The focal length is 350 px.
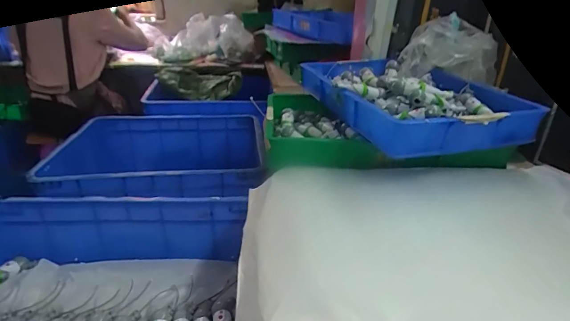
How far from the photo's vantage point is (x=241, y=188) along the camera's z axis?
3.138 ft

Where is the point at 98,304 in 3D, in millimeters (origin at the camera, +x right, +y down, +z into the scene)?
(-358, 276, 681)

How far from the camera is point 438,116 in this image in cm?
67.2

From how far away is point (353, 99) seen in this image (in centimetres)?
79.1

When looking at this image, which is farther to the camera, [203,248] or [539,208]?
[203,248]

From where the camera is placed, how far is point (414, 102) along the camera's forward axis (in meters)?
0.741

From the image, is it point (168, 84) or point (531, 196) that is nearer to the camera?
point (531, 196)

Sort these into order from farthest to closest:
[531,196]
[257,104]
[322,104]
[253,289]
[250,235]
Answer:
[257,104] → [322,104] → [531,196] → [250,235] → [253,289]

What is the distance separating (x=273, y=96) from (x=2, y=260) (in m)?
0.743

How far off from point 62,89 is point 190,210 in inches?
41.10

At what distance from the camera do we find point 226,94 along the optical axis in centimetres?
194.0

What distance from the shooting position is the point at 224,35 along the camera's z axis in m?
2.303

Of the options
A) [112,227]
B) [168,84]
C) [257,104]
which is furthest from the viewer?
[168,84]

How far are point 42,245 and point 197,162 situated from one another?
2.225ft

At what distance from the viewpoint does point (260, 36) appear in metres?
2.020

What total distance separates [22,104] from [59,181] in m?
0.913

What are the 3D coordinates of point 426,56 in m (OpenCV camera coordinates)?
(0.400, -0.292, 1.000)

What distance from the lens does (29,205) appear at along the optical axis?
725mm

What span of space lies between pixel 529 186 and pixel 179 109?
1.220 metres

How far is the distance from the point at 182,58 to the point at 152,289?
1.504m

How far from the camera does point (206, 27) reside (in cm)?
214.9

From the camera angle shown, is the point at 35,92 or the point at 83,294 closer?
the point at 83,294

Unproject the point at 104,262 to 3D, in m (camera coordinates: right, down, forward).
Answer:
(-0.378, 0.213, 0.745)
